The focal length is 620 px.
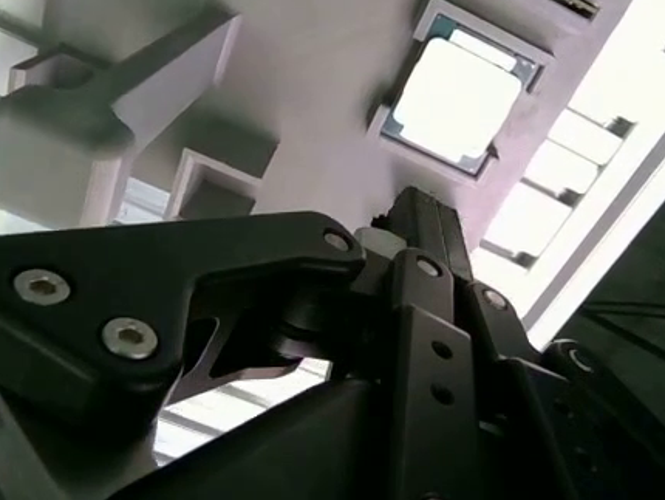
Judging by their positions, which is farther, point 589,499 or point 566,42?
point 566,42

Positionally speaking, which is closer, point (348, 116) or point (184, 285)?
point (184, 285)

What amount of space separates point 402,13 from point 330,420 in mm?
209

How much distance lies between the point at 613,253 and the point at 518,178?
0.225 ft

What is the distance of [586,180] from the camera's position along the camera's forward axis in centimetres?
28.4

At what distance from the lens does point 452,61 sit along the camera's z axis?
9.57 inches

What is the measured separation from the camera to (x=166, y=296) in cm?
8.6

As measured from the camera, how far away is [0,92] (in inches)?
11.58

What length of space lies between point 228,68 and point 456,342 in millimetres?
206

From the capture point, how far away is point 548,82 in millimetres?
256

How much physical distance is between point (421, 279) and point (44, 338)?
0.068m

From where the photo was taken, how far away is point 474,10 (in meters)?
0.246

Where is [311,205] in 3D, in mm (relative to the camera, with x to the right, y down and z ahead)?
(-10, -22, 300)

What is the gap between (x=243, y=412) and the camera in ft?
1.269

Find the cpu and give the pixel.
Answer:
(456, 106)

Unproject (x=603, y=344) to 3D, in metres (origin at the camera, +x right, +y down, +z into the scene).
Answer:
(0.602, 0.209, 1.312)

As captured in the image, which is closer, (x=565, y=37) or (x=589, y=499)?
(x=589, y=499)

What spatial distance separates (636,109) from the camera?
0.265m
